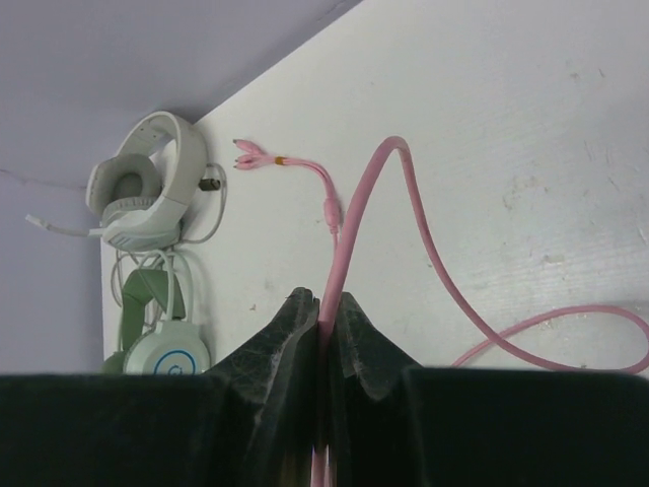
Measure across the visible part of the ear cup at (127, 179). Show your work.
True size ≈ 10.2 cm
Opposite edges: (88, 194), (156, 169)
Apparent size = sqrt((156 - 88)^2 + (194 - 169)^2) = 72 px
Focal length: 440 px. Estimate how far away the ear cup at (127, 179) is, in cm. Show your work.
Depth = focal length * true size / apparent size = 440 * 10.2 / 72 = 62.3 cm
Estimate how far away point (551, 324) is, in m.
0.303
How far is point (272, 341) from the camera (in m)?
0.095
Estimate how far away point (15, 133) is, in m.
0.640
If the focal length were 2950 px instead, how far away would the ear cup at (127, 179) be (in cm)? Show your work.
Depth = focal length * true size / apparent size = 2950 * 10.2 / 72 = 417.9 cm
